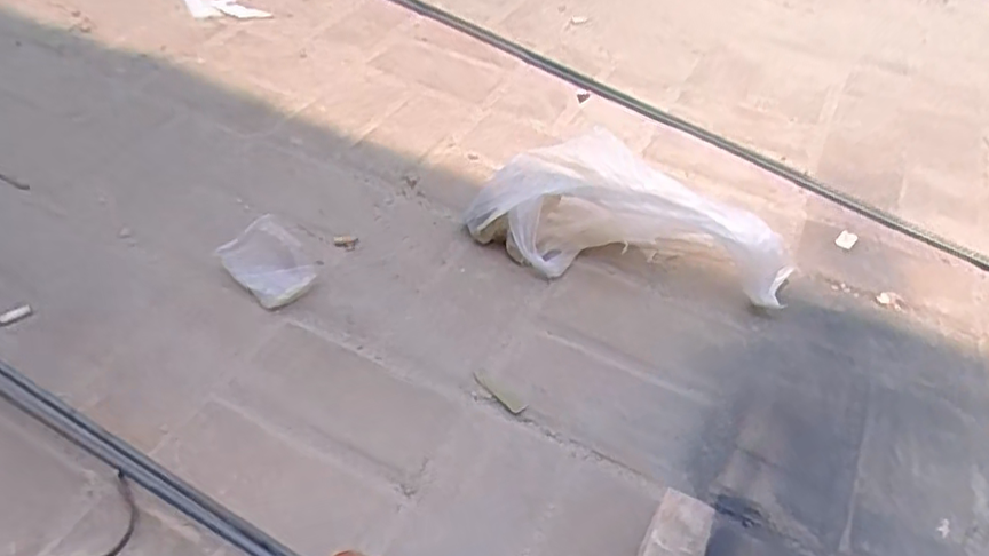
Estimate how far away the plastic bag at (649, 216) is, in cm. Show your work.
Opposite edges: (501, 166), (782, 306)
Real span ≈ 34.5 cm
Apparent span = √((782 - 501)² + (306 - 166)²) = 314 px
Focal length ≈ 720 px
Depth = focal length · real span / apparent span = 720 · 34.5 / 314 = 79.1 cm
